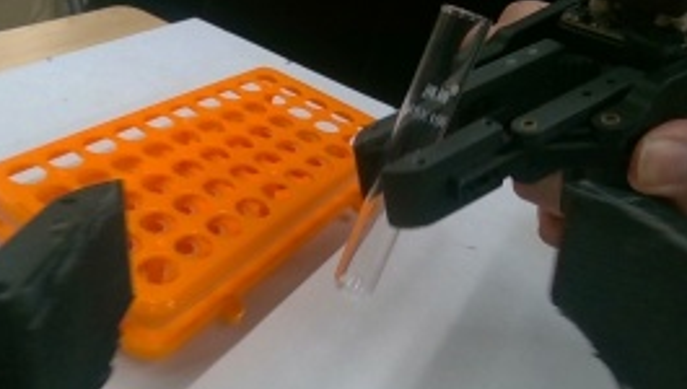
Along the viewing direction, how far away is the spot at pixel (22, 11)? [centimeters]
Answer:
172.1 centimeters
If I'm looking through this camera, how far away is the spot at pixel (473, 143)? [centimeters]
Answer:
17.2 centimeters
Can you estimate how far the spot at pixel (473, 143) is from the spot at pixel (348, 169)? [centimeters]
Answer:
17.5 centimeters
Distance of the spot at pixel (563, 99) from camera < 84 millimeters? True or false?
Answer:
False
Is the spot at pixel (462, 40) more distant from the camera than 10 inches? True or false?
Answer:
False
